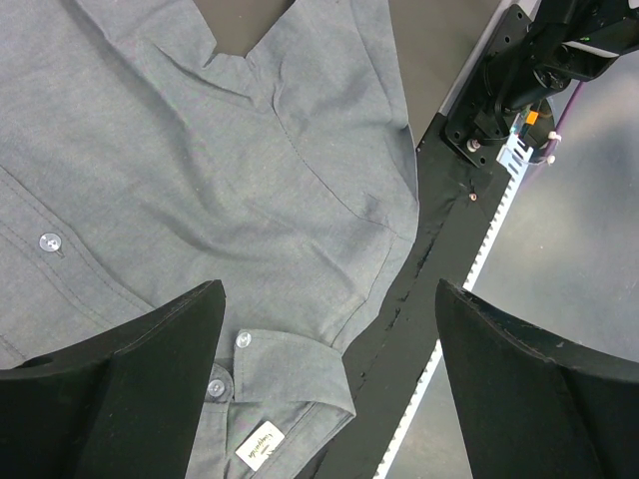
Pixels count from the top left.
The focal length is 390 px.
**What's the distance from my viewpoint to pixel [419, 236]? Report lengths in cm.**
Estimated at 37.1 cm.

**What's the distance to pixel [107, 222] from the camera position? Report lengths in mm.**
Close to 259 mm.

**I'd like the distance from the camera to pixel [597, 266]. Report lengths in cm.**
Estimated at 48.6 cm.

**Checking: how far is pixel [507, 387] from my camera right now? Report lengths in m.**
Pixel [507, 387] sits about 0.088 m away.

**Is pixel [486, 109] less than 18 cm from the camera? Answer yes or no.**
no

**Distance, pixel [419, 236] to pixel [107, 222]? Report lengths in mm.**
261 mm or so.

